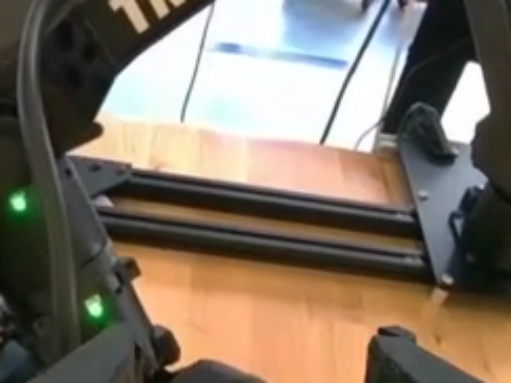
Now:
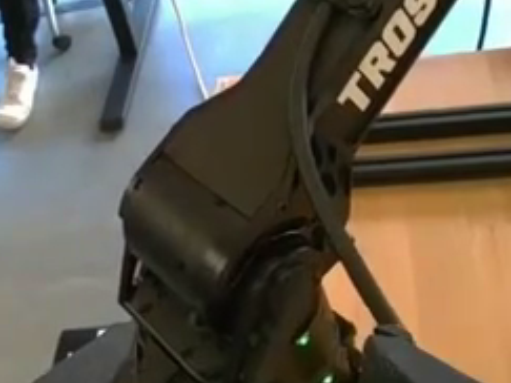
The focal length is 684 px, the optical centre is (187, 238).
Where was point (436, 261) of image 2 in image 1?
[274, 346]
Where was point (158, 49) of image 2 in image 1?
out of view
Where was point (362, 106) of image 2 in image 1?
moved
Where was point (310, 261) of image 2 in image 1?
moved
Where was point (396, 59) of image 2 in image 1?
moved
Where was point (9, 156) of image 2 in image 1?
out of view
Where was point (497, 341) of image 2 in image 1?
out of view
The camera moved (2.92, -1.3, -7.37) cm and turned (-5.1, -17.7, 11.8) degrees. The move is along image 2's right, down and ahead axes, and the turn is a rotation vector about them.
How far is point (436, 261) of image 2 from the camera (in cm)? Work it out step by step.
In image 1: (274, 346)
Lens distortion: small
Corrected for the turn = (274, 346) rotated by (5.1, 17.7, -11.8) degrees = (518, 247)
Shift in x = 518 - 436 = 82 px
Pixels from centre = 518 - 187 = 331 px
Depth = (focal length * move right - pixels from centre * move ahead) / shift = (684 * 2.92 - 331 * (-7.37)) / 82 = (1997.28 - (-2439.47)) / 82 = 4436.75 / 82 = 54.1 cm
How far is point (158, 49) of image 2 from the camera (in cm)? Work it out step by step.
In image 1: out of view, so can't triangulate
Depth by eye ~ 226.9 cm
